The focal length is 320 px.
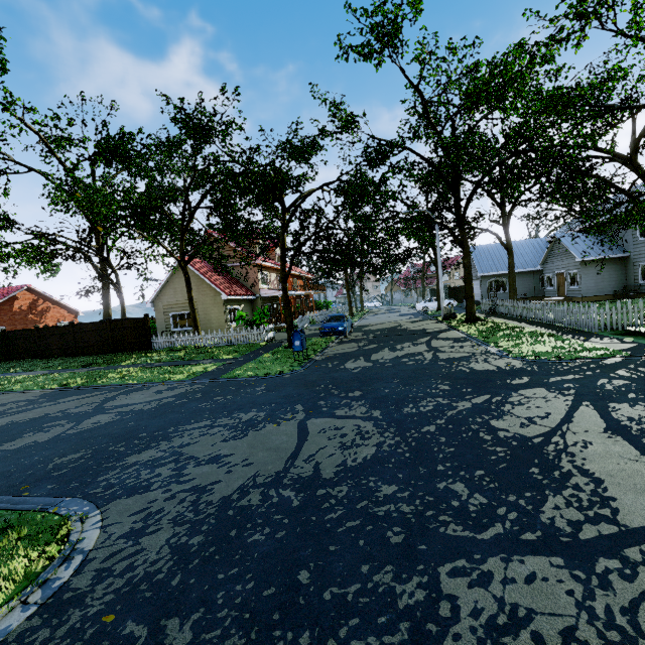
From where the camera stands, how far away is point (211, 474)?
477 cm

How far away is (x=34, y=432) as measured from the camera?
298 inches

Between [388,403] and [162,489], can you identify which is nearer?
[162,489]

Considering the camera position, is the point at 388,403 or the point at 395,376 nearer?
the point at 388,403

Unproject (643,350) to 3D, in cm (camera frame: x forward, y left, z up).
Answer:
(940, -935, -81)

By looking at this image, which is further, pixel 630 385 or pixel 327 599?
pixel 630 385

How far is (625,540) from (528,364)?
7138 millimetres

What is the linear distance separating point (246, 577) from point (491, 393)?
6.09m

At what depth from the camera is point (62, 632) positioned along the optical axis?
2.53 meters

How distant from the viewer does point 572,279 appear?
26188mm

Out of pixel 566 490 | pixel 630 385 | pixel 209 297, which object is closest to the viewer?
pixel 566 490

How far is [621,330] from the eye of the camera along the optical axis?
12.6 metres

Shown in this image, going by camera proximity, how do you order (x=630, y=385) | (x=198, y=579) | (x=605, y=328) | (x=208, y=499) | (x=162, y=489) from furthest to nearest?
(x=605, y=328) > (x=630, y=385) > (x=162, y=489) > (x=208, y=499) > (x=198, y=579)

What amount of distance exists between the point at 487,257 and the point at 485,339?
24.9 m

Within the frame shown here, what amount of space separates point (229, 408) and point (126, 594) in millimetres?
5111

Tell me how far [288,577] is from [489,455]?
3150mm

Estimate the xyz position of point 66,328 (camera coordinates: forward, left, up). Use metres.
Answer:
(22.56, 17.94, -0.39)

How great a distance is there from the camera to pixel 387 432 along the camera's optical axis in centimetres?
558

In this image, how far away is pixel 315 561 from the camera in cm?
296

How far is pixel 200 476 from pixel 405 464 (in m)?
2.99

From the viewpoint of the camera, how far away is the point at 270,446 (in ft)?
18.0

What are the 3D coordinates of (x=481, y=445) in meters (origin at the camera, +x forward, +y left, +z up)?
(4.79, -2.36, -1.83)

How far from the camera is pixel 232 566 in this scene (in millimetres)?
3004
